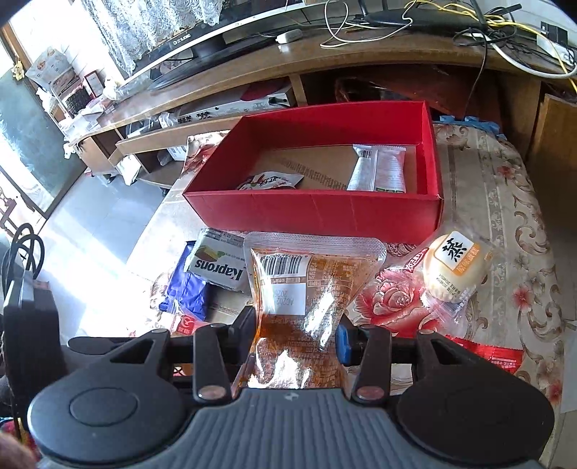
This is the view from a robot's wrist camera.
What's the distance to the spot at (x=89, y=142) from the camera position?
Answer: 98.5 cm
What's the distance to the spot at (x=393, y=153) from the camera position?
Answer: 30.4 cm
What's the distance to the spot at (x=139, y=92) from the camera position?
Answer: 82.4 cm
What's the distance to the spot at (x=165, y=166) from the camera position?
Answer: 86.3 cm
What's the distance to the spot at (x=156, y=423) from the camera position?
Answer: 4.2 cm
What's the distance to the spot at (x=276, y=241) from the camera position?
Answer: 15.0 cm
